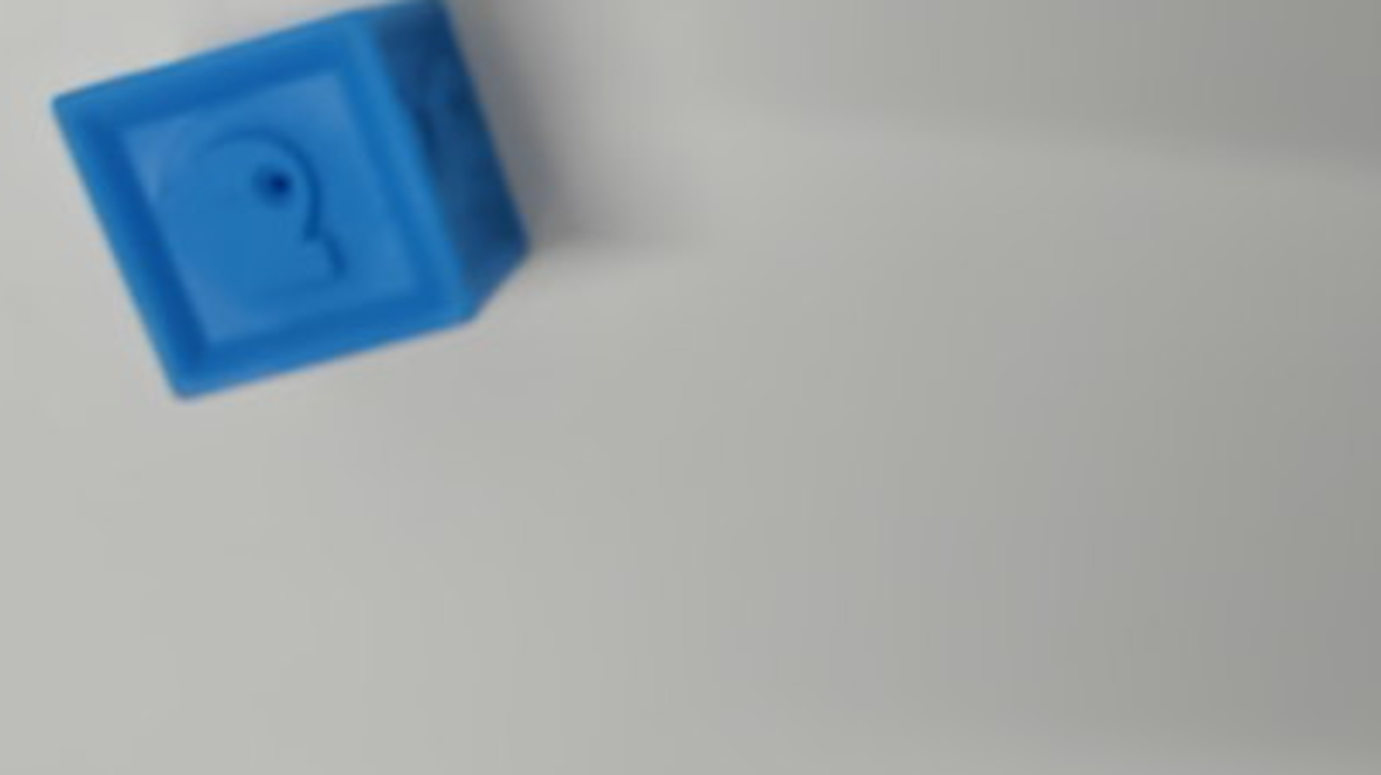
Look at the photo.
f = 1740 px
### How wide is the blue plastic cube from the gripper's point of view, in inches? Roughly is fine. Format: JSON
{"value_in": 3}

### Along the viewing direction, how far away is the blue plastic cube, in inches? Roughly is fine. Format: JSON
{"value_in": 11}

